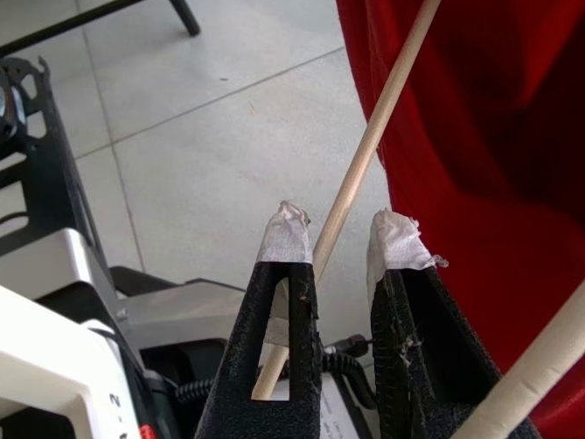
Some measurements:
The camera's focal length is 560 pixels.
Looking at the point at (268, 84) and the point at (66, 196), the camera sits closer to the point at (66, 196).
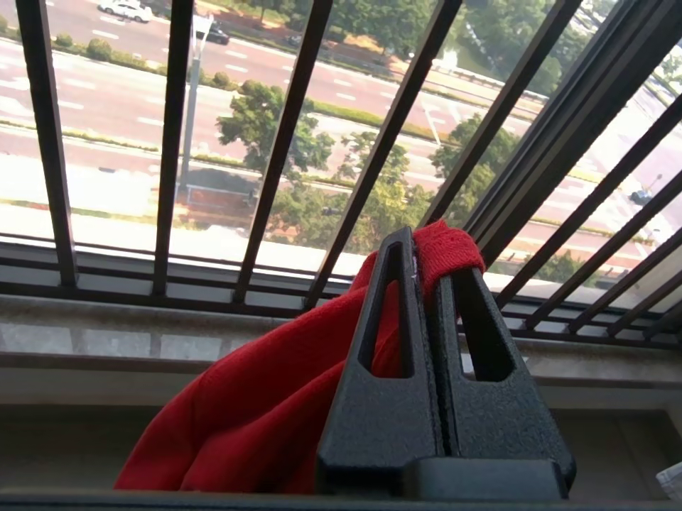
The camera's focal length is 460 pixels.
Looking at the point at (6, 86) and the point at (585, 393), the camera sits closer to the point at (6, 86).
